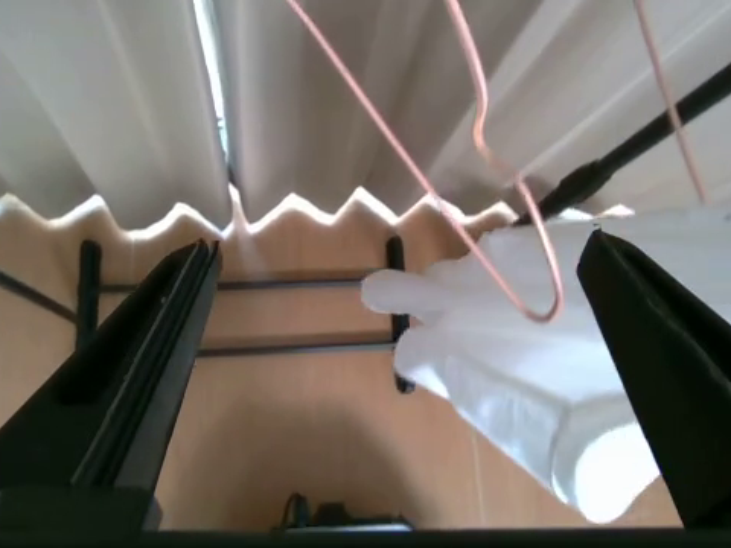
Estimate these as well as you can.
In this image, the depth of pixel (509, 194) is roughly 119.6 centimeters.
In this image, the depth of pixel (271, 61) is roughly 68.8 centimeters.
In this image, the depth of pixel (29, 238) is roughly 114.0 centimeters.
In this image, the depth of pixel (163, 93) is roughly 72.6 centimeters.
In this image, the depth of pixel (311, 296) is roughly 122.9 centimeters.
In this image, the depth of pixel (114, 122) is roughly 78.1 centimeters.
